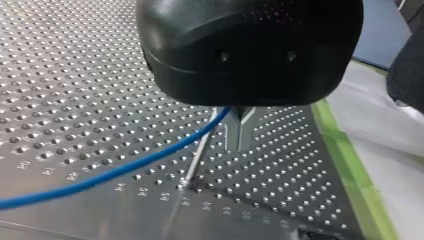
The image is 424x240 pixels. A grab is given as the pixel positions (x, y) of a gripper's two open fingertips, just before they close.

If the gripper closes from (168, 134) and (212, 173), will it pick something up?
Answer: Yes

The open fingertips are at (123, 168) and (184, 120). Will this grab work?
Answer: No

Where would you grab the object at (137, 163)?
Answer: [[124, 111], [215, 164]]

